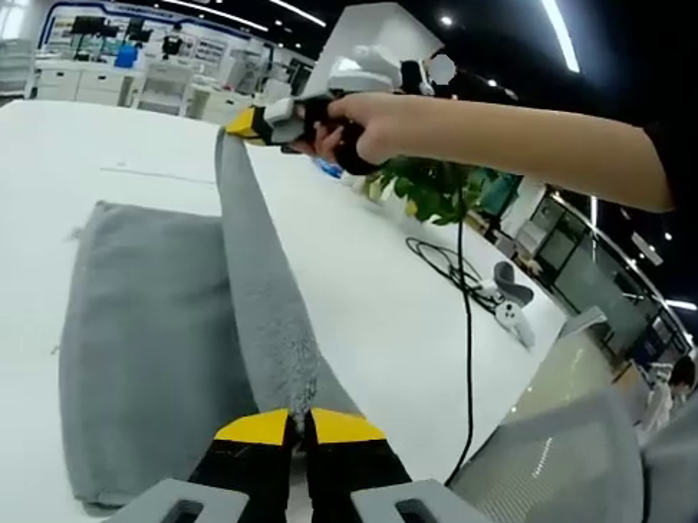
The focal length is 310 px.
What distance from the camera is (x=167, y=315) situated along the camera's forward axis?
9.17 inches

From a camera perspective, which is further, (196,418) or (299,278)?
(299,278)

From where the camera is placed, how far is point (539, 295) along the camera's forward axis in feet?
4.38

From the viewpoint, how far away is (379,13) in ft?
9.42

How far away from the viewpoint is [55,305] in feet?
0.54

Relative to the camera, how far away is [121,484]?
4.08 inches

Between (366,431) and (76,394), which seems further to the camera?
(76,394)

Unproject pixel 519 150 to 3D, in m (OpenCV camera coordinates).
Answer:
(0.133, -0.085, 0.196)

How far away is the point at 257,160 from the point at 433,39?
3796 millimetres

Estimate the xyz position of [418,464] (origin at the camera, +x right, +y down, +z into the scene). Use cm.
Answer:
(7.1, 18.7, 23.4)

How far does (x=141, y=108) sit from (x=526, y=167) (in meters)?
2.85

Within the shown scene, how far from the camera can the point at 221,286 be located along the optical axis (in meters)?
0.30

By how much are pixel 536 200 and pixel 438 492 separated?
6.71m

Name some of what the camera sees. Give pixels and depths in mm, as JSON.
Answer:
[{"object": "grey terry towel", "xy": [142, 339], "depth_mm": 198}]

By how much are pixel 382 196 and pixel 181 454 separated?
896 mm

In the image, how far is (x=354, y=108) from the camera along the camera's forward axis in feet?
0.82

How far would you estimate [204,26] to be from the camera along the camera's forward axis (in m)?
4.26

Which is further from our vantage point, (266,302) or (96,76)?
(96,76)
